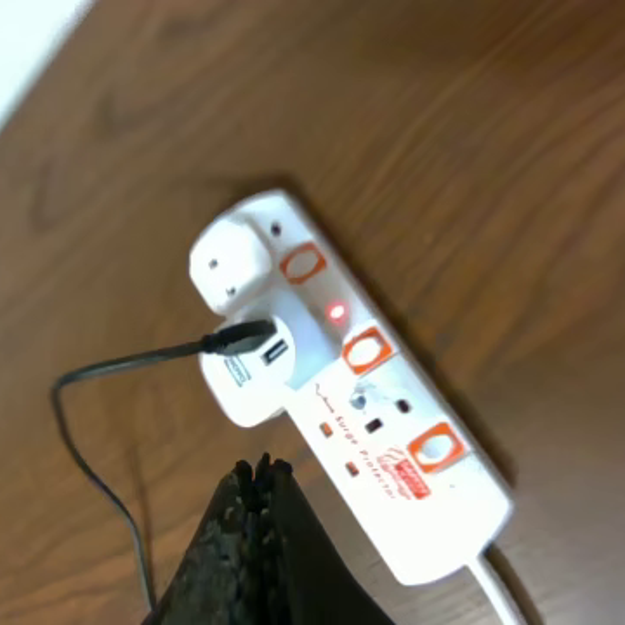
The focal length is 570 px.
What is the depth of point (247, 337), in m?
0.244
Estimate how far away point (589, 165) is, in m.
0.247
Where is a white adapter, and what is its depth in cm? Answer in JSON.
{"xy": [335, 374], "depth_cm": 27.8}
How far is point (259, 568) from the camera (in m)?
0.070
